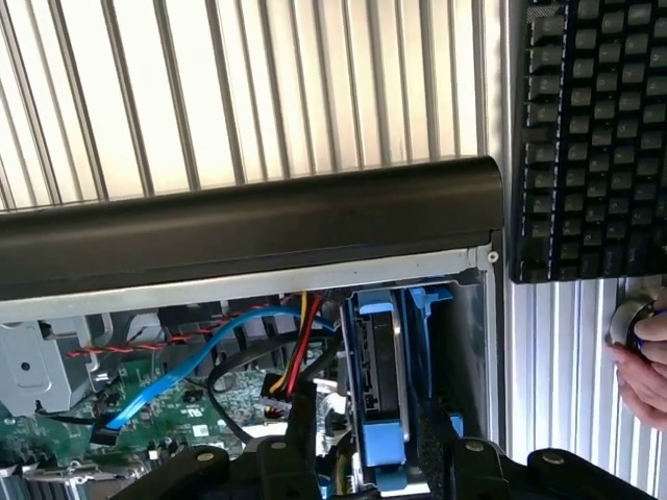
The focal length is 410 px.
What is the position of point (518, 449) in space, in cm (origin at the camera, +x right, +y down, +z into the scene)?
(18.7, 19.7, 41.0)

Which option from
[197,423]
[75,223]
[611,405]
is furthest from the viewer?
[611,405]

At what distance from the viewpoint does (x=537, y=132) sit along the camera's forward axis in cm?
31.2

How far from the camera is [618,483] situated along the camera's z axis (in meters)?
0.08

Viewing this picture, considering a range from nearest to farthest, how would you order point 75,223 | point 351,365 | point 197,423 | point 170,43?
point 75,223 < point 351,365 < point 170,43 < point 197,423

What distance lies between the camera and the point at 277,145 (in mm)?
338

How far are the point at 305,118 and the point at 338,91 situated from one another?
0.110 feet

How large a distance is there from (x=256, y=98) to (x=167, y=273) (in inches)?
7.84

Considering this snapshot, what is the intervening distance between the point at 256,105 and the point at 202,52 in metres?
0.06

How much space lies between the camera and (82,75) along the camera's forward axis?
0.33 meters

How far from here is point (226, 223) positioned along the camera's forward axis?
17.9cm

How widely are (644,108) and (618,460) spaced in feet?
1.13

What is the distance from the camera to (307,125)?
13.15 inches

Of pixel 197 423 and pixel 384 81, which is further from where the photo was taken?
pixel 197 423

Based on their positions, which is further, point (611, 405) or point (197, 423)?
point (611, 405)

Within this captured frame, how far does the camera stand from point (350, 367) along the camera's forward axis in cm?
22.1

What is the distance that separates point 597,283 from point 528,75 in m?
0.20

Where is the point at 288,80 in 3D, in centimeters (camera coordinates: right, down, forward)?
(-3.6, -13.9, 32.7)

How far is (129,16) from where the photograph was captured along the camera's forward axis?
0.32 m

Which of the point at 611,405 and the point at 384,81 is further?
the point at 611,405

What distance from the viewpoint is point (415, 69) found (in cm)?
32.5

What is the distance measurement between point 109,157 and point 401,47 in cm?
25.5

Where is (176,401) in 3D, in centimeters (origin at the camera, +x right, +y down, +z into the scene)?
(-14.1, 13.3, 36.9)
